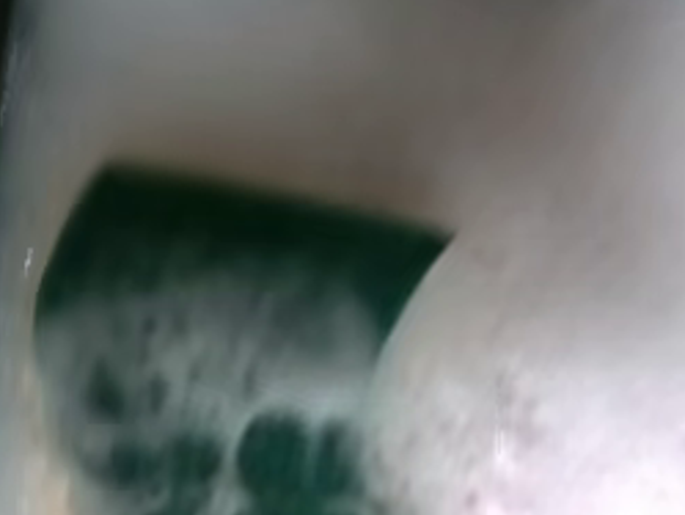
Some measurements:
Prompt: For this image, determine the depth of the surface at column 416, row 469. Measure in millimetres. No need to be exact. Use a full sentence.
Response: The surface at column 416, row 469 sits 177 mm from the camera.

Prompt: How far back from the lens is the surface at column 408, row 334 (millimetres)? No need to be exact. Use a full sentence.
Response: Looking through the camera, the surface at column 408, row 334 is about 174 mm away.

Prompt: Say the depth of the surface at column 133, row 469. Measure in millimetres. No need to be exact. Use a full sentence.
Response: The distance between the lens and the surface at column 133, row 469 is 154 mm.

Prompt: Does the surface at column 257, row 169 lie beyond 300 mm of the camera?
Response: Nope

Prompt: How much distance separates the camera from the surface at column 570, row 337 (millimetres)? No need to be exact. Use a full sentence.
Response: From the lens, the surface at column 570, row 337 is about 182 mm away.

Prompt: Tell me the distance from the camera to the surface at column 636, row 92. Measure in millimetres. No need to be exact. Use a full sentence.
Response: The surface at column 636, row 92 is at a depth of 182 mm.

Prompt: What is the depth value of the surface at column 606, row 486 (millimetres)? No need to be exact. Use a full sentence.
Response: The surface at column 606, row 486 is at a depth of 182 mm.

